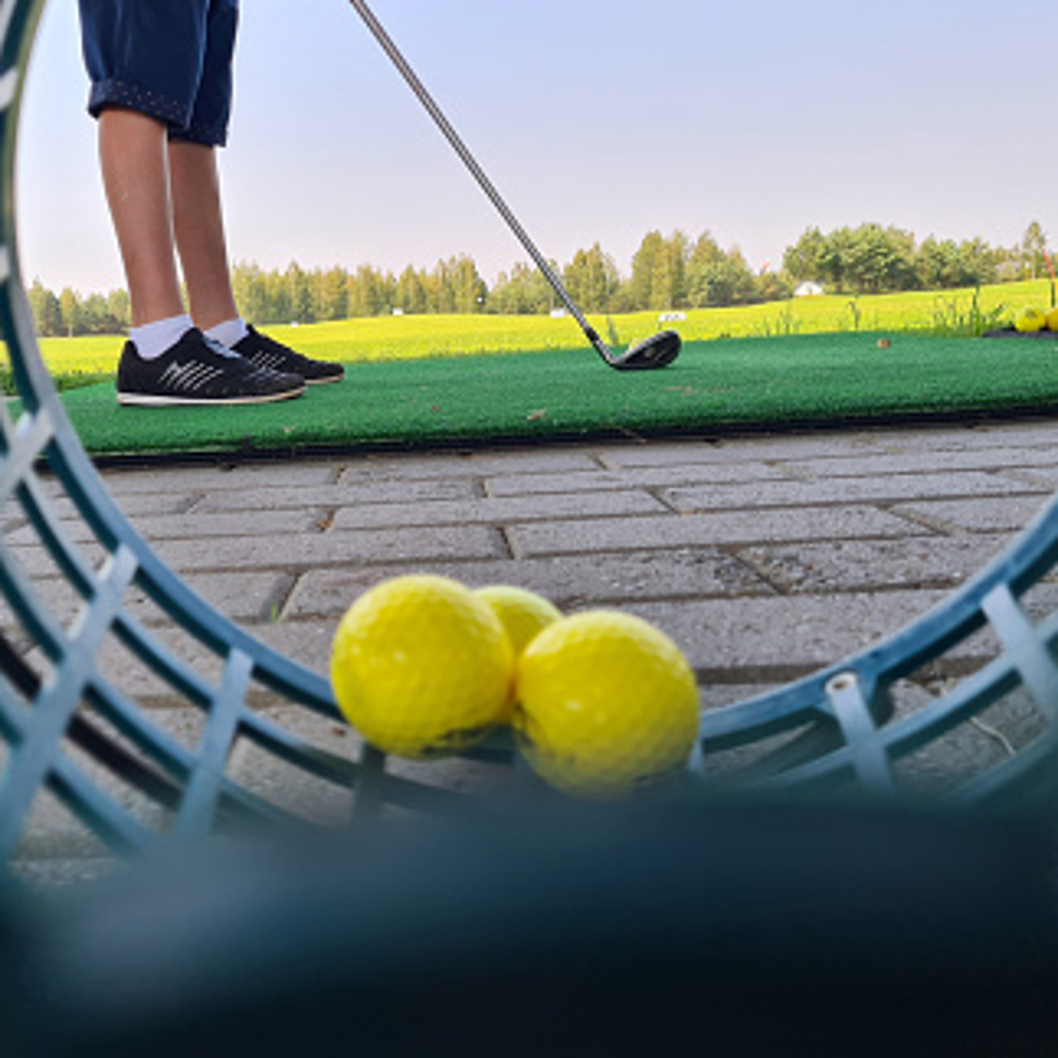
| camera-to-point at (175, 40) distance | 103.1 cm |
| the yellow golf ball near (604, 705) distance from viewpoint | 41.9 cm |
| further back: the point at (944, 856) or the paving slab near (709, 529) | the paving slab near (709, 529) |
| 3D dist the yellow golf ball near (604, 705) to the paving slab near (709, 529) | 28.9 cm |
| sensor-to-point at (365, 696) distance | 43.6 cm |
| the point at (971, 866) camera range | 35.8 cm |
